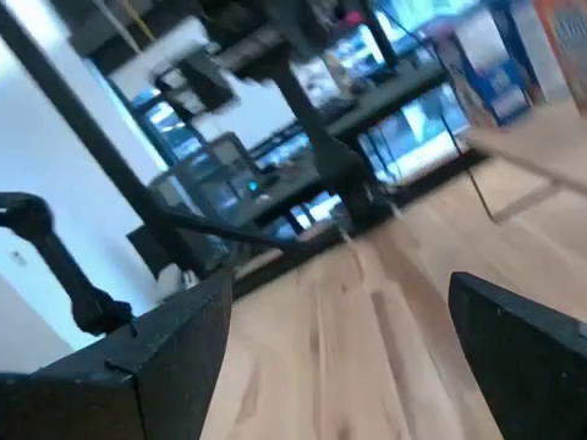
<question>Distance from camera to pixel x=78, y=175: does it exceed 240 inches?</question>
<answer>no</answer>
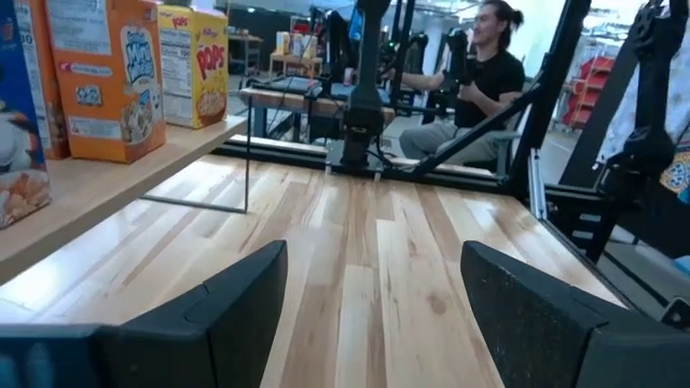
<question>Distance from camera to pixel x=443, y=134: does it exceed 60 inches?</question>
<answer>yes</answer>
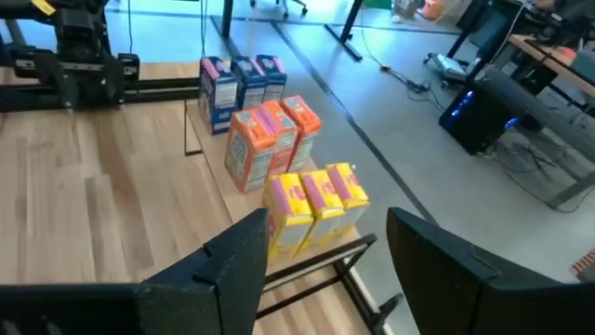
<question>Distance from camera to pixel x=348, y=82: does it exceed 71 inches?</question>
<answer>yes</answer>
